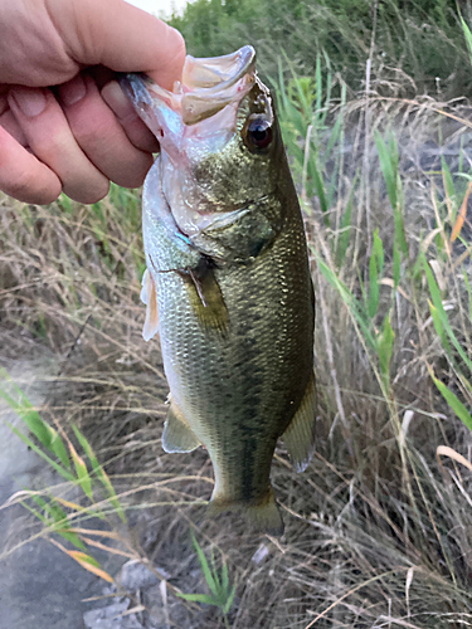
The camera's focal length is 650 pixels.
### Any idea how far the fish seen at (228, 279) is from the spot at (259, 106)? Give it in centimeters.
Best guess: 7.3 centimetres.

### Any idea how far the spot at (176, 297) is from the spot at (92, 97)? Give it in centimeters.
Best guess: 10.8 centimetres.

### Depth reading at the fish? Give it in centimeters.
I'd estimate 27.2 centimetres.

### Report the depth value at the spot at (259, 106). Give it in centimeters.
Looks like 26.8 centimetres.

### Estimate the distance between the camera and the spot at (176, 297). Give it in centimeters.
27.7 centimetres or so.

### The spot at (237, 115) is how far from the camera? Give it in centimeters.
That's 26.7 centimetres.

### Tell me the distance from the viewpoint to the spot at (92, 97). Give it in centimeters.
About 30.5 centimetres.

